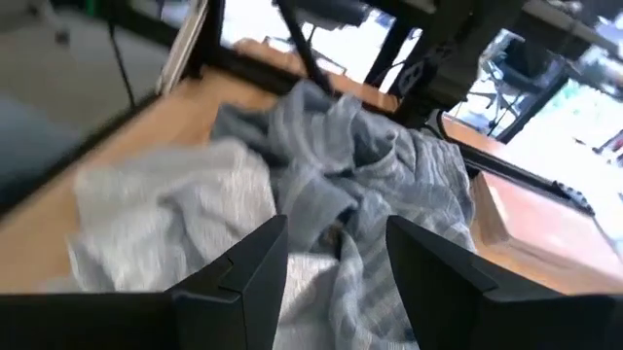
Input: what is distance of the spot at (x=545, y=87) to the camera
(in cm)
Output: The spot at (x=545, y=87) sits about 222.6 centimeters away.
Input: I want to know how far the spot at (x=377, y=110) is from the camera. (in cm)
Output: The camera is 59.4 centimeters from the spot at (x=377, y=110).
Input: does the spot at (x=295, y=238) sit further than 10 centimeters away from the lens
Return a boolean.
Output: true
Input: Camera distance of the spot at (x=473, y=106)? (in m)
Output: 2.896 meters, roughly.
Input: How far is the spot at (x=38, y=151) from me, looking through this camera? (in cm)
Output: It's 32.3 centimeters away.
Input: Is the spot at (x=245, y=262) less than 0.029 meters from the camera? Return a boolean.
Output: false
